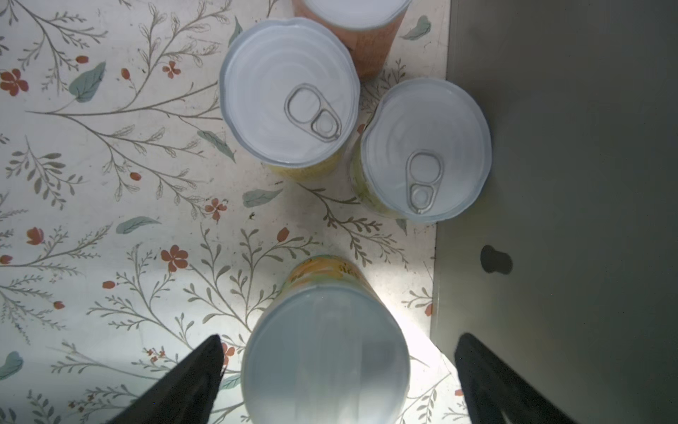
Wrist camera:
Between the point at (213,234) and the orange-yellow can at (326,352), the greater distance from the camera belongs to the point at (213,234).
Measured point to point, the orange-yellow can at (326,352) and the point at (412,206) are 8.1 centimetres apart.
Measured from the camera, the closer of the point at (58,273) and the point at (479,158) is the point at (479,158).
The camera sees the point at (619,382) at a depth of 7.8 centimetres.
The camera is separated from the point at (412,206) by 13.3 centimetres.
